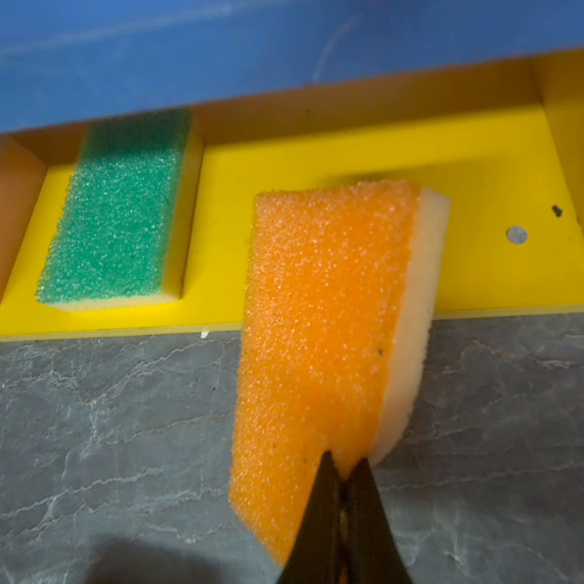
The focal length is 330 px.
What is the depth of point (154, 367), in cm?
18.1
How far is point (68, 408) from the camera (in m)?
0.180
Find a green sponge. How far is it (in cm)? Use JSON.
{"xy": [118, 250], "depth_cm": 17.1}
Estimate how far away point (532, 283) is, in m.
0.155
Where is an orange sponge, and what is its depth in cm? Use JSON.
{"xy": [345, 254], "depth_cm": 9.1}
